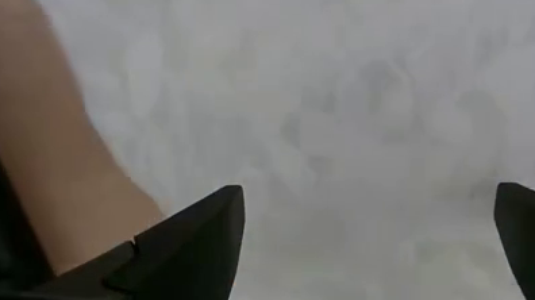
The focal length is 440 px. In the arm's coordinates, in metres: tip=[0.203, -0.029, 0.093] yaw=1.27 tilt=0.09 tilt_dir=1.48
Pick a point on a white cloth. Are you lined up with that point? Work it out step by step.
White cloth: pixel (339, 34)
Where the gripper would land: (328, 90)
Gap right in the image ≈ 0.005 m
Gap up in the image ≈ 0.027 m
Image right, in the arm's axes = (cos(yaw), sin(yaw)) = (cos(1.27), sin(1.27)) = (0.296, 0.955)
Image up, in the arm's axes = (-sin(yaw), cos(yaw)) = (-0.955, 0.296)
Move = gap right × image right + gap up × image up = 0.005 × (0.296, 0.955) + 0.027 × (-0.955, 0.296) = (-0.024, 0.013) m
New position = tip + move = (0.203, -0.029) + (-0.024, 0.013) = (0.179, -0.016) m
Distance to move = √((-0.024)² + 0.013²) = 0.027 m
Lined up (within 0.02 m)? 0.027 ≥ 0.02, so no
